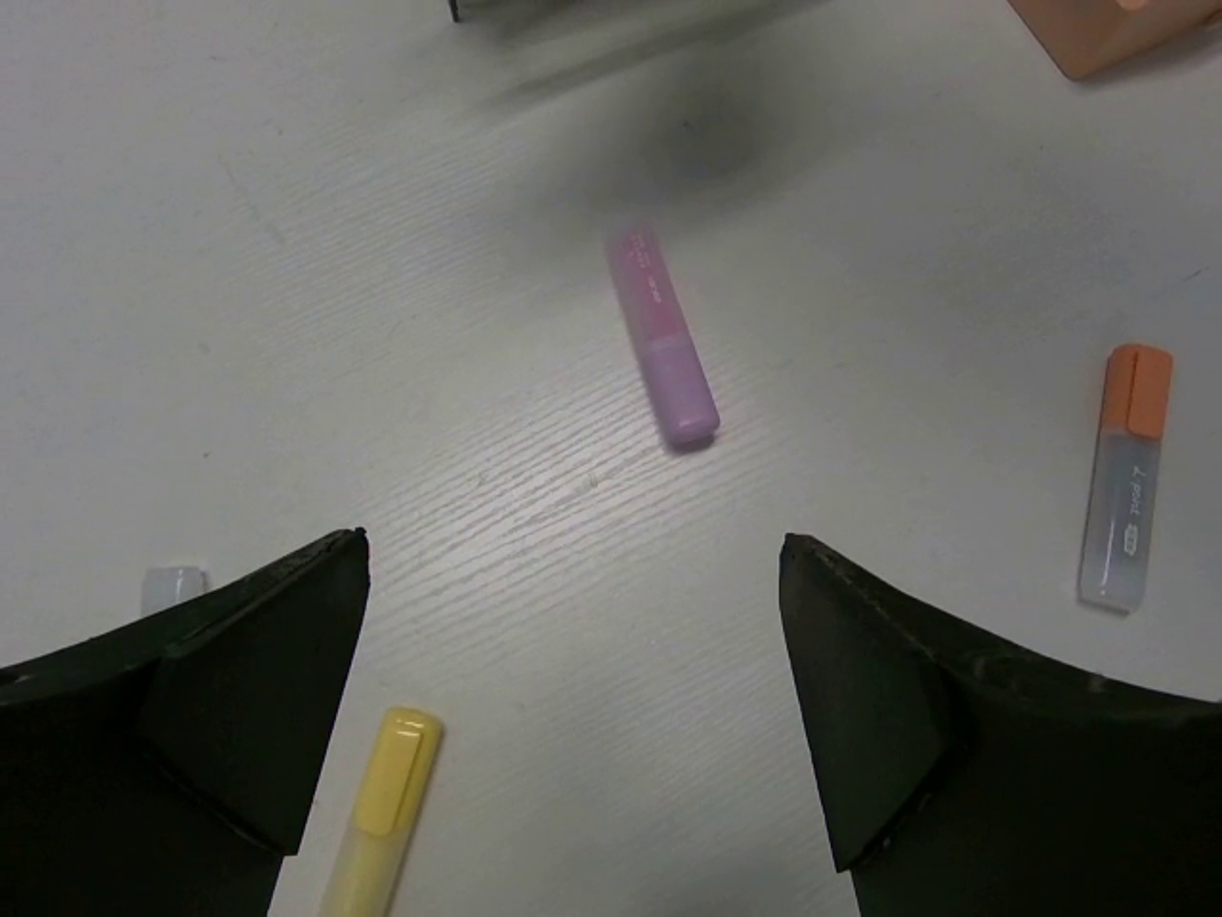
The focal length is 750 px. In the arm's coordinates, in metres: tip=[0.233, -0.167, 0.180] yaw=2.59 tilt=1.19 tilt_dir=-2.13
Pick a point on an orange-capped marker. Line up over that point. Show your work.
Orange-capped marker: pixel (1110, 581)
Where the gripper would land: (578, 627)
Error right in the image ≈ 0.219 m
Error up in the image ≈ 0.018 m
Image right, in the arm's axes = (cos(yaw), sin(yaw)) = (cos(2.59), sin(2.59)) = (-0.852, 0.524)
Image up, in the arm's axes = (-sin(yaw), cos(yaw)) = (-0.524, -0.852)
Move = error right × image right + error up × image up = 0.219 × (-0.852, 0.524) + 0.018 × (-0.524, -0.852) = (-0.196, 0.099) m
Target = tip + move = (0.233, -0.167) + (-0.196, 0.099) = (0.037, -0.068) m
Distance to move = √((-0.196)² + 0.099²) = 0.220 m
Lined up already (within 0.02 m)? 0.220 ≥ 0.02, so no
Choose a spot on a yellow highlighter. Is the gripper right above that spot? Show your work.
Yellow highlighter: pixel (405, 749)
Where the gripper would land: (578, 627)
Error right in the image ≈ -0.065 m
Error up in the image ≈ -0.048 m
Image right, in the arm's axes = (cos(yaw), sin(yaw)) = (cos(2.59), sin(2.59)) = (-0.852, 0.524)
Image up, in the arm's axes = (-sin(yaw), cos(yaw)) = (-0.524, -0.852)
Move = error right × image right + error up × image up = -0.065 × (-0.852, 0.524) + (-0.048) × (-0.524, -0.852) = (0.081, 0.007) m
Target = tip + move = (0.233, -0.167) + (0.081, 0.007) = (0.314, -0.160) m
Distance to move = √(0.081² + 0.007²) = 0.081 m
Lined up (within 0.02 m)? 0.081 ≥ 0.02, so no
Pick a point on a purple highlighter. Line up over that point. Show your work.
Purple highlighter: pixel (673, 371)
Where the gripper would land: (578, 627)
Error right in the image ≈ 0.040 m
Error up in the image ≈ 0.105 m
Image right, in the arm's axes = (cos(yaw), sin(yaw)) = (cos(2.59), sin(2.59)) = (-0.852, 0.524)
Image up, in the arm's axes = (-sin(yaw), cos(yaw)) = (-0.524, -0.852)
Move = error right × image right + error up × image up = 0.040 × (-0.852, 0.524) + 0.105 × (-0.524, -0.852) = (-0.089, -0.068) m
Target = tip + move = (0.233, -0.167) + (-0.089, -0.068) = (0.144, -0.235) m
Distance to move = √((-0.089)² + (-0.068)²) = 0.112 m
Lined up already (within 0.02 m)? 0.112 ≥ 0.02, so no
